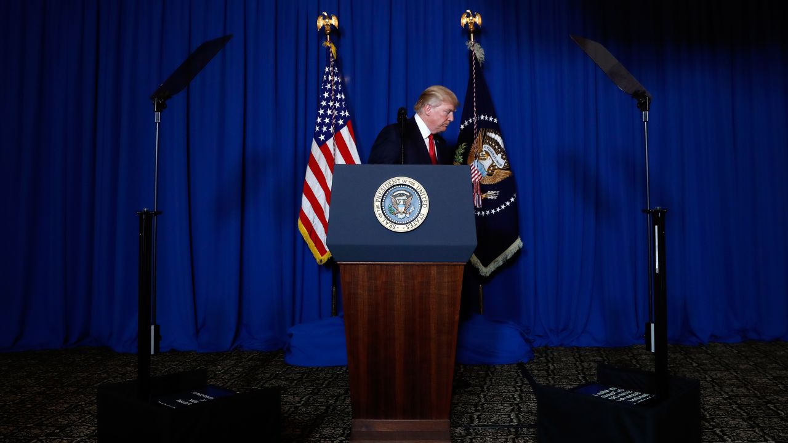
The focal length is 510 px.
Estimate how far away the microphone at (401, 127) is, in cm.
196.9
